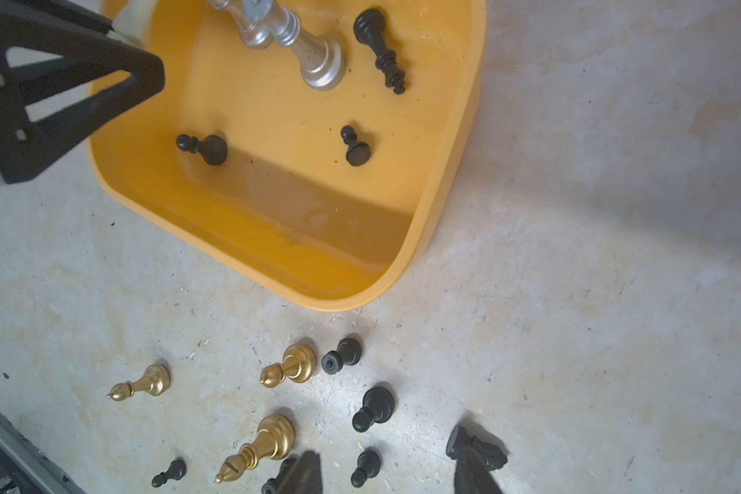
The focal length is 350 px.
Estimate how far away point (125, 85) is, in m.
0.159
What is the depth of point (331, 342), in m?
0.242
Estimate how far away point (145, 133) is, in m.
0.255
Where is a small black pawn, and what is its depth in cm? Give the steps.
Location: (380, 403)
Edges: (364, 431), (386, 388)
Apparent size = √((386 - 364)² + (431 - 388)²) = 48 px
Actual size ≈ 2.8 cm
Depth = focal length × actual size / apparent size = 350 × 2.8 / 48 = 20.4 cm
